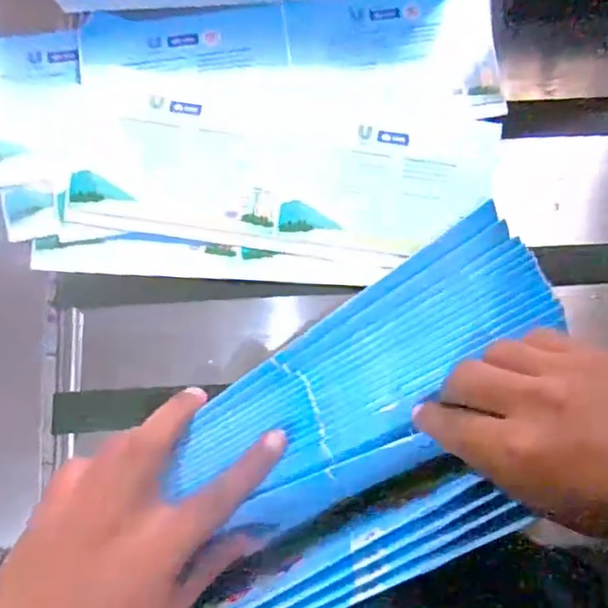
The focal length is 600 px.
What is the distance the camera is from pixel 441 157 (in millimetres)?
430

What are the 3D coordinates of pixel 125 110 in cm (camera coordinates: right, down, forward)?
(-12.8, -14.3, 46.6)

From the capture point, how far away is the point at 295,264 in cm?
45.0

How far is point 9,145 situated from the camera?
0.48m

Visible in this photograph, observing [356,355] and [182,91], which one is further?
[182,91]

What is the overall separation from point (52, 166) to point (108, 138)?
0.152 ft

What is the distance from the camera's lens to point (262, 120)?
0.45 meters

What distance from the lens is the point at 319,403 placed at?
33.5 centimetres

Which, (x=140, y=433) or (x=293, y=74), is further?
(x=293, y=74)

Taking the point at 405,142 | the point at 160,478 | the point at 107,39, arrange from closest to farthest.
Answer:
the point at 160,478 → the point at 405,142 → the point at 107,39

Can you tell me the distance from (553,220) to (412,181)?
11.3 cm

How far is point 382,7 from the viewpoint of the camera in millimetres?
460

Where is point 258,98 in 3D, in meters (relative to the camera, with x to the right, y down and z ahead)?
(-0.031, -0.152, 0.454)

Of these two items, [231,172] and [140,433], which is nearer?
[140,433]

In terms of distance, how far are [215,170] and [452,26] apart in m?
0.21

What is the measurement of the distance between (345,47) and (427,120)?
0.09 metres

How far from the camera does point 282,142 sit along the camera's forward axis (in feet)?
1.47

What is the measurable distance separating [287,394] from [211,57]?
27.5 cm

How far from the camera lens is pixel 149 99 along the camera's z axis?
0.46 metres

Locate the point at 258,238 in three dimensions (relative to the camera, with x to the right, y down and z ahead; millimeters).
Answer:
(-31, -48, 450)

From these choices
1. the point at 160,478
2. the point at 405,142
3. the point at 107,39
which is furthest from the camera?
the point at 107,39

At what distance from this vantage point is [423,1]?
45.8 centimetres

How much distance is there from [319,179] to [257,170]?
0.150 feet
